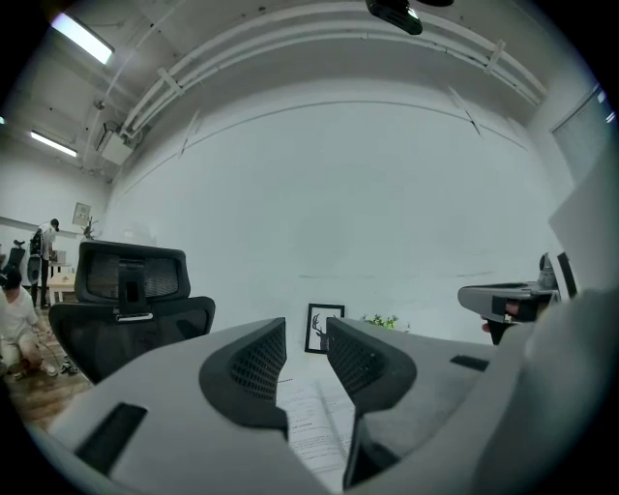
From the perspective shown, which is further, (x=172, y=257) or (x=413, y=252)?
(x=413, y=252)

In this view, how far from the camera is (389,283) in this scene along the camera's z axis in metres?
0.56

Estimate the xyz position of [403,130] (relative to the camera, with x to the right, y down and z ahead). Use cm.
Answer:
(55.9, -69.0, 62.6)

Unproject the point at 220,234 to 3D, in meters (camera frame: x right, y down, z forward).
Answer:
(-0.504, -0.074, 0.759)

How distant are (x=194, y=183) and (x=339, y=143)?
3.406 feet

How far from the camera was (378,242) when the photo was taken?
1.936 feet

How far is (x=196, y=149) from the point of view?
94.5cm

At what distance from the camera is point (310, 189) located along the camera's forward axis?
0.68 metres

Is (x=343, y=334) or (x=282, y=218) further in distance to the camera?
(x=282, y=218)

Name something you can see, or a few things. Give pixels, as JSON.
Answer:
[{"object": "book", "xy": [315, 421]}]

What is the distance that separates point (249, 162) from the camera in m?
0.79

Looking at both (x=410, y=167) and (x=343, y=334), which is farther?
(x=410, y=167)

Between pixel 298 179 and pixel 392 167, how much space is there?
0.48 m

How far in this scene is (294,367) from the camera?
50.9 cm

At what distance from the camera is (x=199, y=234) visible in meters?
0.80

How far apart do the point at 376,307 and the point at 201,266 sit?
96.0 cm

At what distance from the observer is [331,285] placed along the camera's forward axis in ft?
1.99

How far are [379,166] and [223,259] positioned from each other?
0.95 metres
